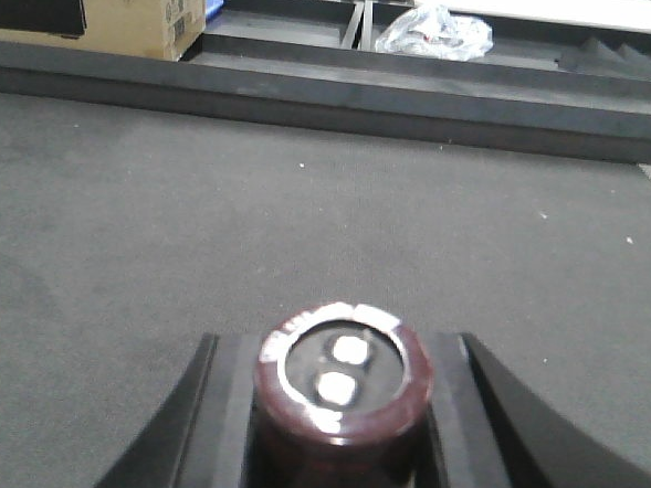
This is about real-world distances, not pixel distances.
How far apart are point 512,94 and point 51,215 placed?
0.752m

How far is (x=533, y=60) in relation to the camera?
1454 mm

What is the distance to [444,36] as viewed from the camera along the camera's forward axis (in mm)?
1380

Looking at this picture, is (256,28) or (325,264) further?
(256,28)

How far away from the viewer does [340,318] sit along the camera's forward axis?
0.103 meters

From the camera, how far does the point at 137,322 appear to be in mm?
463

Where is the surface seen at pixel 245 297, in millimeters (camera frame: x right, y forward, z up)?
(-72, 497, -49)

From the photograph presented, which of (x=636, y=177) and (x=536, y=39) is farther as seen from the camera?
(x=536, y=39)

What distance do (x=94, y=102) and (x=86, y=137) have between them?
0.111 metres

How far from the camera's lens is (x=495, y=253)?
1.908ft

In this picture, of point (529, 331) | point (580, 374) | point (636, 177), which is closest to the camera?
point (580, 374)

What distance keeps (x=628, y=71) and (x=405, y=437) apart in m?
1.526

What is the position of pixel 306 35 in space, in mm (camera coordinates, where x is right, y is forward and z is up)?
(-52, 1479, 572)

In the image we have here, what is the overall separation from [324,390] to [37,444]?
0.356 m

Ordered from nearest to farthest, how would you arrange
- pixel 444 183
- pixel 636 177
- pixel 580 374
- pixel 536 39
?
pixel 580 374 → pixel 444 183 → pixel 636 177 → pixel 536 39

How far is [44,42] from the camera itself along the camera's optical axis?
0.773 metres

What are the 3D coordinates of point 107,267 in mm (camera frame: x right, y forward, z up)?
(-202, 514, -22)

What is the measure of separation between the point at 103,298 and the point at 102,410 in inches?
4.63

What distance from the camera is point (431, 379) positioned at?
0.094m

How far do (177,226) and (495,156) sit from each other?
0.452 m

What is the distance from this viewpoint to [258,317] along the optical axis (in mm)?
478

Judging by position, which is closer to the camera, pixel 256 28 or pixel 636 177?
pixel 636 177

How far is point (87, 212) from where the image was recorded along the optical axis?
1.903ft
